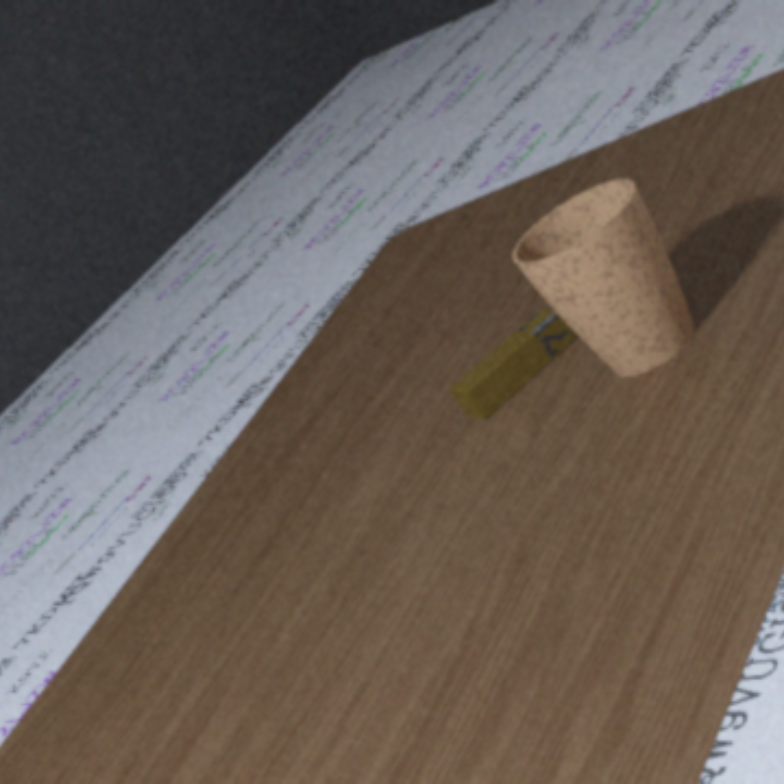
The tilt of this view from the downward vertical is 72°.
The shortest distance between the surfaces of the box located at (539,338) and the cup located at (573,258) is 42 mm.
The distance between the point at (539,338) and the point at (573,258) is 100 mm.
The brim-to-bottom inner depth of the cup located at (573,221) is 63 mm.
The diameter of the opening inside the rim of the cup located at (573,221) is 56 mm.
